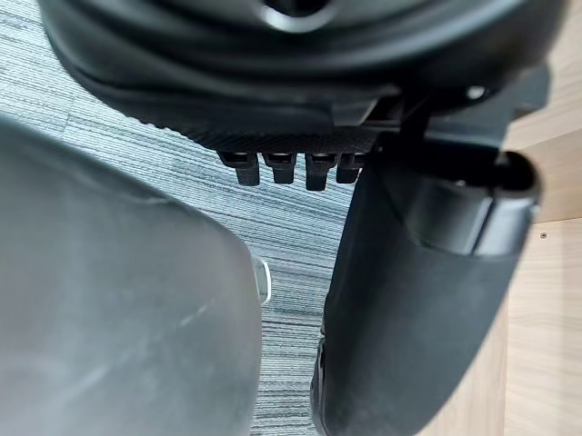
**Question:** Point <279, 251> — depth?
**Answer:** 527 mm

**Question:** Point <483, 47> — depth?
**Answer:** 40 mm

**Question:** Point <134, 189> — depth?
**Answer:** 69 mm

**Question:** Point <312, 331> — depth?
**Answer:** 539 mm

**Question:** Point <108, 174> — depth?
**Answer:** 64 mm

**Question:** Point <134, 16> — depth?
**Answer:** 36 mm

